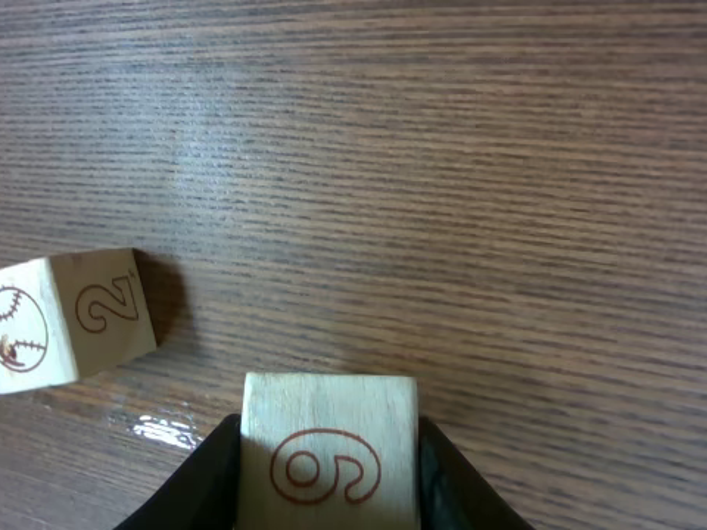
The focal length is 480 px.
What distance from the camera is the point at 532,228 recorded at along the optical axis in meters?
0.108

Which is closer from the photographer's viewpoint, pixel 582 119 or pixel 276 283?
pixel 582 119

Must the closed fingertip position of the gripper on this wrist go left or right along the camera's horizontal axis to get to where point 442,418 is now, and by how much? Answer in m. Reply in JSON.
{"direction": "right", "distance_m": 0.027}

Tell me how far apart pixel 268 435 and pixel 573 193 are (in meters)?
0.080

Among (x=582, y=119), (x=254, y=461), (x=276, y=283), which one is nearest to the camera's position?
(x=254, y=461)

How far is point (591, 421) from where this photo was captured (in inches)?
4.31

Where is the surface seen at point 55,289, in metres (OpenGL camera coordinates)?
(-0.069, -0.006, -0.107)

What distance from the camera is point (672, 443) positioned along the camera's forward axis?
4.17 inches

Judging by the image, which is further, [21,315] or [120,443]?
[120,443]

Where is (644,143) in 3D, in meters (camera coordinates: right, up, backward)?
(0.060, 0.025, -0.101)

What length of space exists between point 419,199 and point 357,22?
44 mm

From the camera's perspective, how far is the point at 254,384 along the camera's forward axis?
0.264 ft

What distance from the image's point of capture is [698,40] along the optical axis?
97 millimetres

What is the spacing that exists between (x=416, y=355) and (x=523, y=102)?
0.063m

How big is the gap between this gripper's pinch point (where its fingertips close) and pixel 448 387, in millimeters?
36

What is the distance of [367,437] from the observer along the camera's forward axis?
77mm

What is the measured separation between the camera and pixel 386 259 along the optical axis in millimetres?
117

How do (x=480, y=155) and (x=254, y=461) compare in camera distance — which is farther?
(x=480, y=155)

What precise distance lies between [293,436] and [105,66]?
117 millimetres

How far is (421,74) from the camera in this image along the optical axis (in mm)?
110

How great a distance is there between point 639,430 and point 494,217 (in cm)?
5.6

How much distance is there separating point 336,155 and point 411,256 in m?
0.031

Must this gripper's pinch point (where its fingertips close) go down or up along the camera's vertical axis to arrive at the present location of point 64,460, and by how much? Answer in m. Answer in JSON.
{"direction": "down", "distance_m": 0.029}

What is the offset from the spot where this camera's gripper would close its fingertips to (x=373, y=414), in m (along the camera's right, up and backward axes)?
(0.008, 0.011, 0.017)

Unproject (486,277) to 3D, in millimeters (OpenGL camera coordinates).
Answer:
(31, -3, -112)

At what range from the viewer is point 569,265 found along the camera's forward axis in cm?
10.7

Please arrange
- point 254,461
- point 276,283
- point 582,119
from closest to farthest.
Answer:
point 254,461 < point 582,119 < point 276,283
